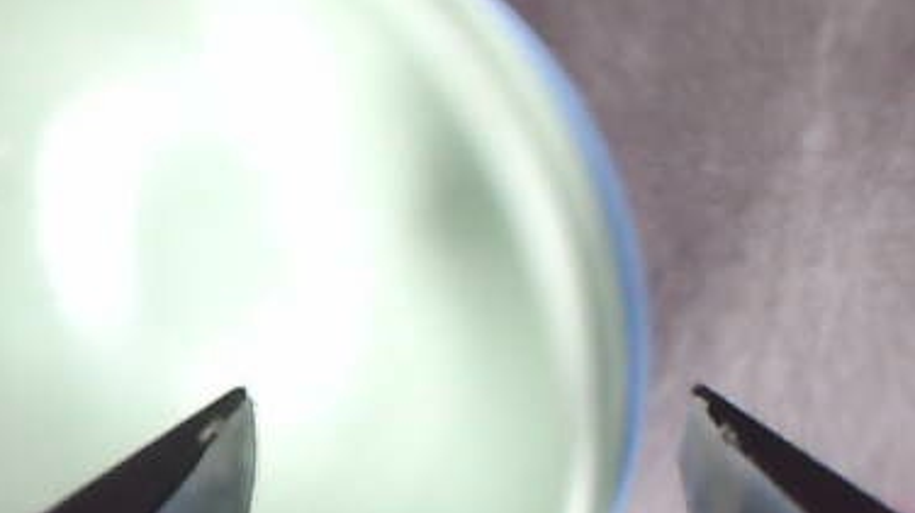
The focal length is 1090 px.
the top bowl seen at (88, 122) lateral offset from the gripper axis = 72mm to the left
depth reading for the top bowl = 209mm
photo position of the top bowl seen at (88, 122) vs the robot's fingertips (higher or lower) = higher
